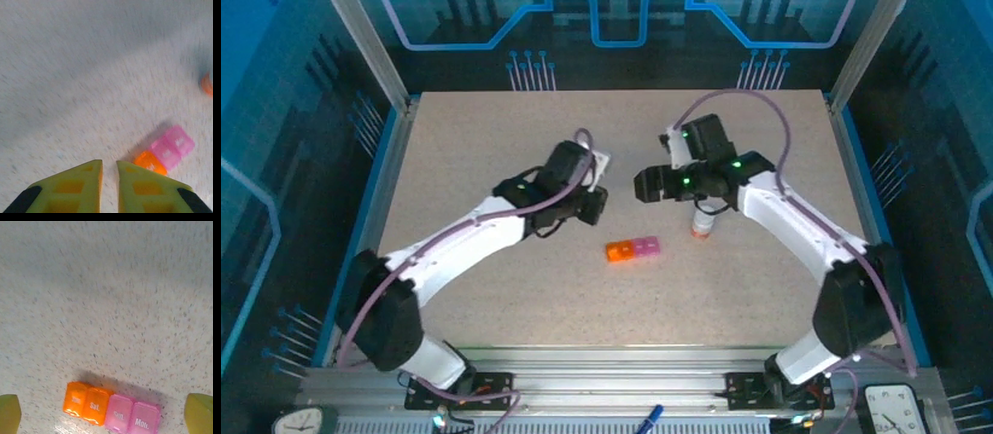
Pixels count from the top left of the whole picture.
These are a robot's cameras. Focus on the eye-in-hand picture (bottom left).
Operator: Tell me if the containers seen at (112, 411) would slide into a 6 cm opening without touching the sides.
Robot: Yep.
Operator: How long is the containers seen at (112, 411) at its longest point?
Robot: It's about 11.3 cm long.
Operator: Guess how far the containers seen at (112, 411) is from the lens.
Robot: Maybe 24.2 cm.
